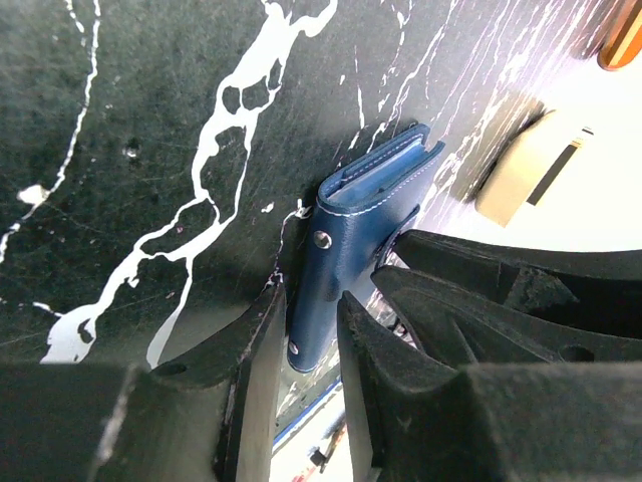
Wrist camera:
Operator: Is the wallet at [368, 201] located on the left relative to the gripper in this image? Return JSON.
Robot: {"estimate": false}
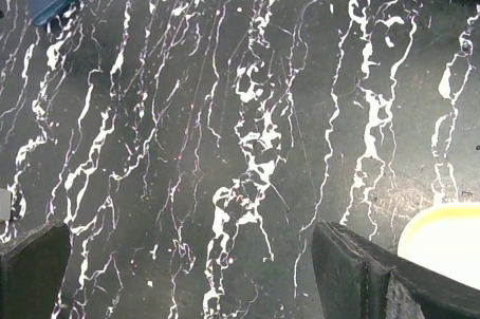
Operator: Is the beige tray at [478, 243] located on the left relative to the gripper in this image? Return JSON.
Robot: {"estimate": false}
